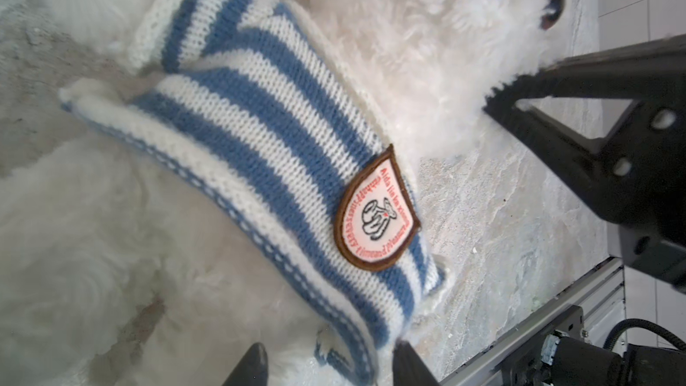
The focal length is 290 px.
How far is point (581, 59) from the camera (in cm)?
12.6
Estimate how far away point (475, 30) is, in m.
0.110
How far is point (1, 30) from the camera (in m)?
0.124
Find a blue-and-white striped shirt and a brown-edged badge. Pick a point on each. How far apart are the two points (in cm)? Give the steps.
Blue-and-white striped shirt: at (270, 148), depth ≈ 8.8 cm
Brown-edged badge: at (377, 220), depth ≈ 10.2 cm
Offset across the image ≈ 4.1 cm
Depth offset = 10.2 - 8.8 = 1.4 cm
Total distance = √(offset across the image² + depth offset²) = √(4.1² + 1.4²) = 4.3 cm
